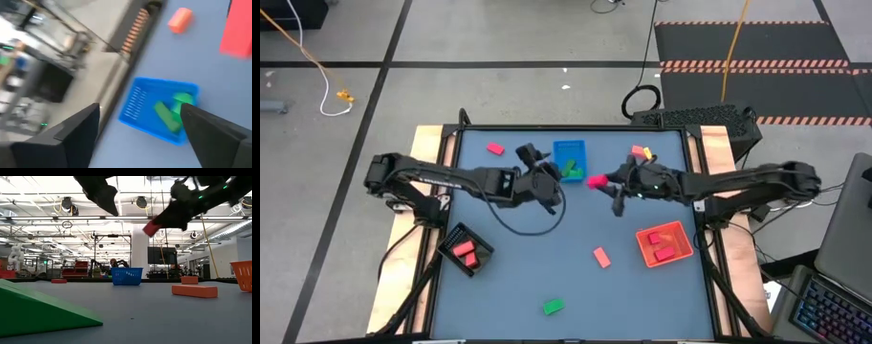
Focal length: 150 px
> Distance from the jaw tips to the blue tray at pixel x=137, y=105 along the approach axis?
23.9cm
